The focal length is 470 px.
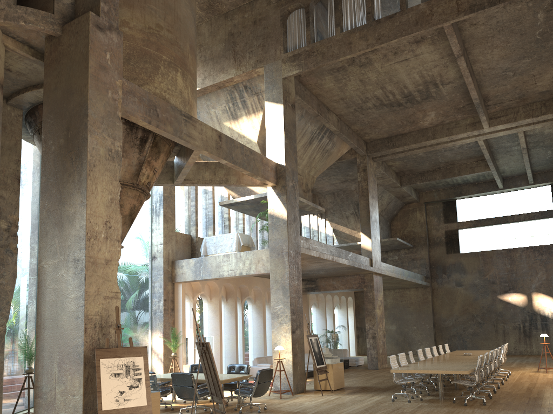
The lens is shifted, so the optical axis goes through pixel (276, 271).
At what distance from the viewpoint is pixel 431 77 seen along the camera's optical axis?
14.8 m

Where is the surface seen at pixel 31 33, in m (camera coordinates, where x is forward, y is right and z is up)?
(7.44, -3.85, 3.73)

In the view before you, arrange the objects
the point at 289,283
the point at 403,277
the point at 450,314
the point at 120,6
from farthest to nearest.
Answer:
the point at 450,314
the point at 403,277
the point at 289,283
the point at 120,6

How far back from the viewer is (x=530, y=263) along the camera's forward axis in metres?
24.7

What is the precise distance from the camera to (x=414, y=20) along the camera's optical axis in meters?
11.6

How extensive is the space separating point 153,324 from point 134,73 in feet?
26.9

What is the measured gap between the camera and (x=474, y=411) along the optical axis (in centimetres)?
931

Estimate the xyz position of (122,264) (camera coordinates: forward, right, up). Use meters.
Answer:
(52.11, -16.87, 0.73)

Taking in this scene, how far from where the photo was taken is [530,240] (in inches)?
1966

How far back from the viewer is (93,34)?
23.0 ft

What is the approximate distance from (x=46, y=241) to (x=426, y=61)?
38.8ft

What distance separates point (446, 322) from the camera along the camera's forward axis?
26.6 metres

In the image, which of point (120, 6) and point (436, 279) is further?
point (436, 279)

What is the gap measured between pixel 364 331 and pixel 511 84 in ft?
54.5

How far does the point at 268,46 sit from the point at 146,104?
622 cm

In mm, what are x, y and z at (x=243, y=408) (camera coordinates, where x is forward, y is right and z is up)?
(10490, -722, -3040)

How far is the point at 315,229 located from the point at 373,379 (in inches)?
448

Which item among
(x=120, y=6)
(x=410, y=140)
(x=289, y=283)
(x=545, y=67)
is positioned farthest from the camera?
(x=410, y=140)

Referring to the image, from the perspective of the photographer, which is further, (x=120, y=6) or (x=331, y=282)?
(x=331, y=282)

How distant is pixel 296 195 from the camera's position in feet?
44.5

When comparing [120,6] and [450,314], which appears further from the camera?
[450,314]

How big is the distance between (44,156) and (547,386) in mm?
12748

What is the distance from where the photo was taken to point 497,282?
25459mm
